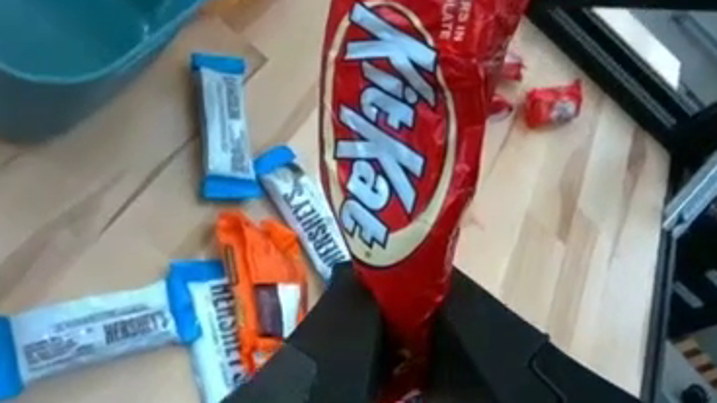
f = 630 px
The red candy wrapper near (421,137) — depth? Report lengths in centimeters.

~8.1 centimeters

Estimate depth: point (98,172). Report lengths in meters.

~0.320 meters

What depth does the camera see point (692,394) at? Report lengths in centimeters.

~190.1 centimeters

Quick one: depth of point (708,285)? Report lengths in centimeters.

~74.1 centimeters

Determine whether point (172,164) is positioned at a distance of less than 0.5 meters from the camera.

Yes

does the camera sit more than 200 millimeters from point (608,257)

Yes

